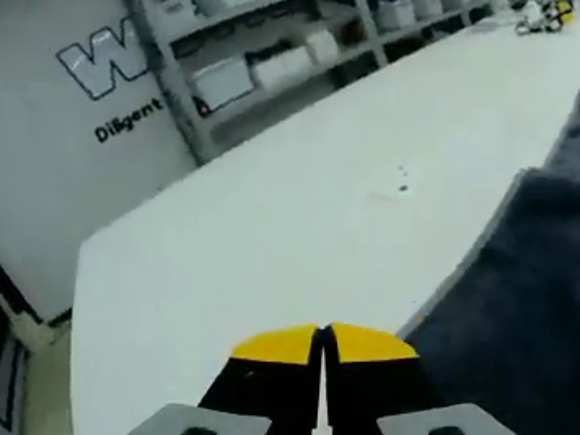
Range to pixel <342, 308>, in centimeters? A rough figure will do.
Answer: 30 centimeters
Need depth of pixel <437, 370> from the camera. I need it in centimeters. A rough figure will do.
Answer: 21 centimeters
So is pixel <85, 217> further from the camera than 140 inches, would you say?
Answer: No
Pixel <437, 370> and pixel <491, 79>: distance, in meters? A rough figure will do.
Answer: 0.67 meters
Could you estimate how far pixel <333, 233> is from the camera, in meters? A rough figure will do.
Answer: 0.40 meters
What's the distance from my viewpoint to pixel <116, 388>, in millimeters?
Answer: 304 millimeters
